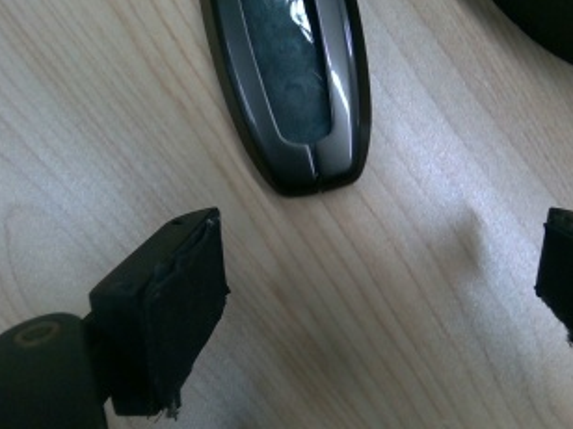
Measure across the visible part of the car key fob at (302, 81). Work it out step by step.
Real size ≈ 3.8 cm
Endpoints: (223, 93), (367, 72)
Size in the image = √((367 - 223)² + (93 - 72)²) = 146 px
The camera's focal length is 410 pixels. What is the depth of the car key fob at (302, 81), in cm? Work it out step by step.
Distance from the camera = focal length · real size / size in the image = 410 · 3.8 / 146 = 10.7 cm
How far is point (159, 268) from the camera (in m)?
0.065
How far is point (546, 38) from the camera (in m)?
0.120
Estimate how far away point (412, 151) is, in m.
0.122
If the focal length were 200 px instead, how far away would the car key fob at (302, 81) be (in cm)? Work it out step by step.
Distance from the camera = focal length · real size / size in the image = 200 · 3.8 / 146 = 5.2 cm
